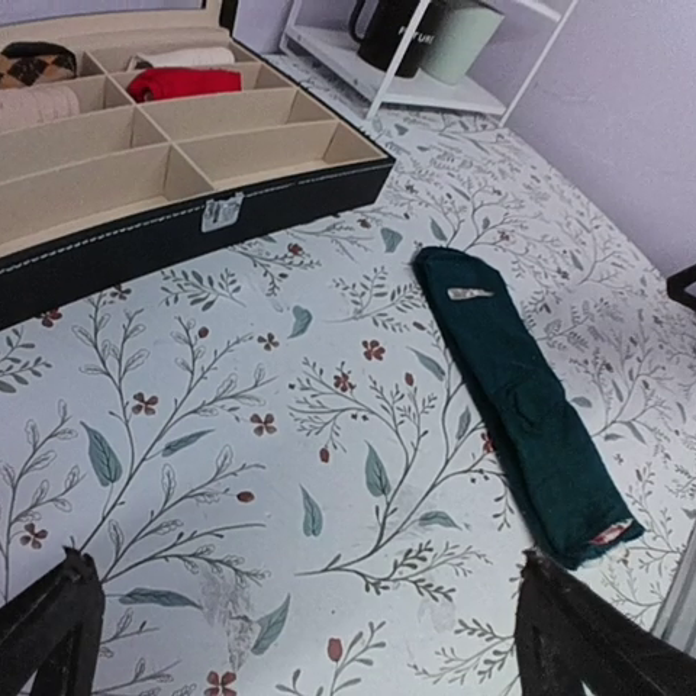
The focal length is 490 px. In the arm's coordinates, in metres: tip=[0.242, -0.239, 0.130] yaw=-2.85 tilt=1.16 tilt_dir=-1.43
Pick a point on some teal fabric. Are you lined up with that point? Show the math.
Teal fabric: pixel (569, 500)
Where the gripper would land if lowered vertically: (216, 635)
Gap right in the picture ≈ 0.208 m
Gap up in the picture ≈ 0.074 m
Picture right, in the arm's axes = (cos(yaw), sin(yaw)) = (cos(-2.85), sin(-2.85)) = (-0.958, -0.287)
Picture up, in the arm's axes = (-sin(yaw), cos(yaw)) = (0.287, -0.958)
Move = gap right × picture right + gap up × picture up = 0.208 × (-0.958, -0.287) + 0.074 × (0.287, -0.958) = (-0.178, -0.131) m
Target = tip + move = (0.242, -0.239) + (-0.178, -0.131) = (0.064, -0.370) m
Distance to move = √((-0.178)² + (-0.131)²) = 0.221 m
Lined up (within 0.02 m)? 0.221 ≥ 0.02, so no
